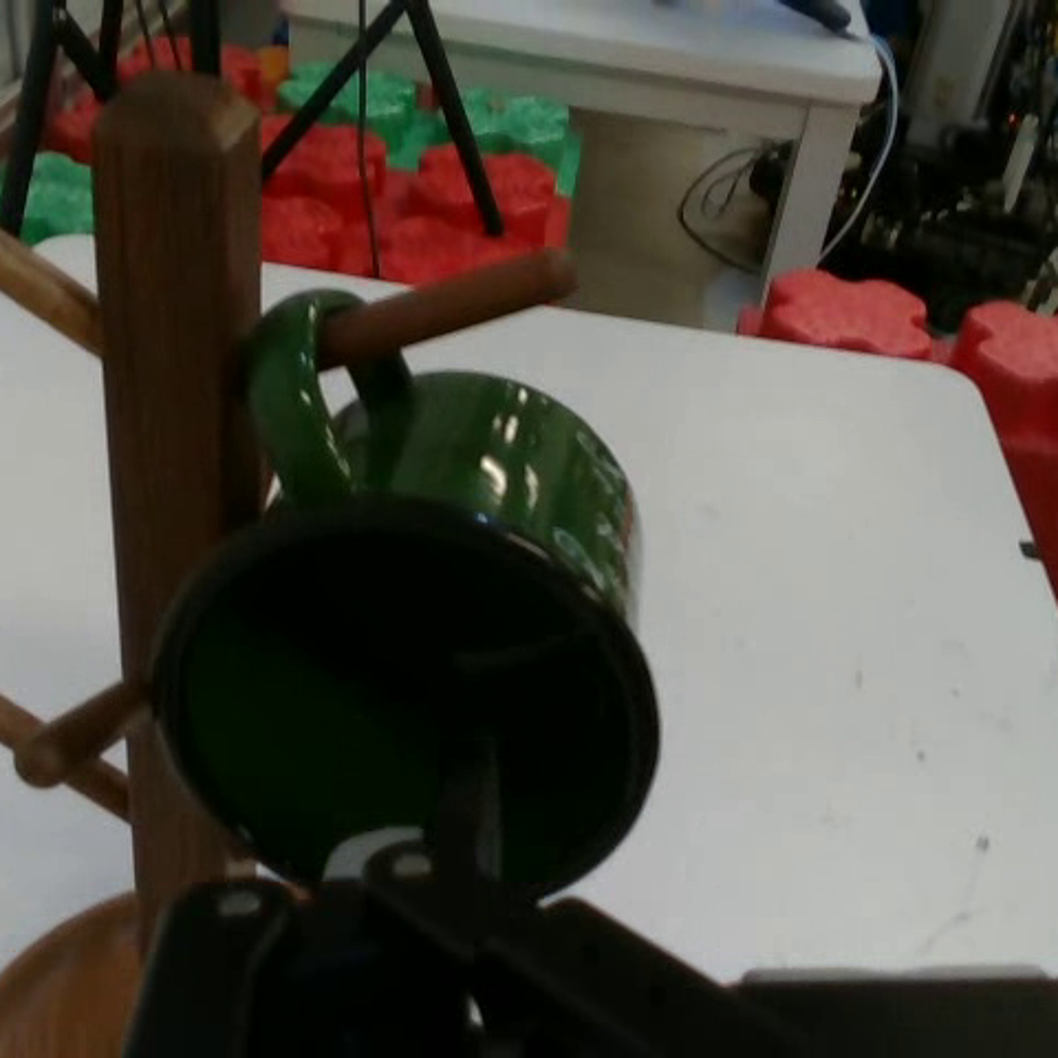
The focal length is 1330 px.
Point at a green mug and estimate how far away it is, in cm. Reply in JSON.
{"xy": [428, 596], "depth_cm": 29.6}
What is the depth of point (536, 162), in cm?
119.9
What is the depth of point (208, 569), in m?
0.225
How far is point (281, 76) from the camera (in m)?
1.354
